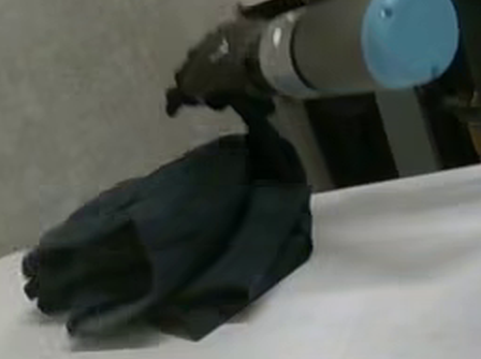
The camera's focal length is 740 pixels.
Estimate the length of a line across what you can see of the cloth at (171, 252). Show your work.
True size ≈ 22.8 cm
Edges: (68, 322), (301, 165)
Size in pixels = √((301 − 68)² + (322 − 165)²) = 281 px
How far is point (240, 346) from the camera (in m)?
0.50
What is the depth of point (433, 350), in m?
0.42
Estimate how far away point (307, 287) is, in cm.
54.5
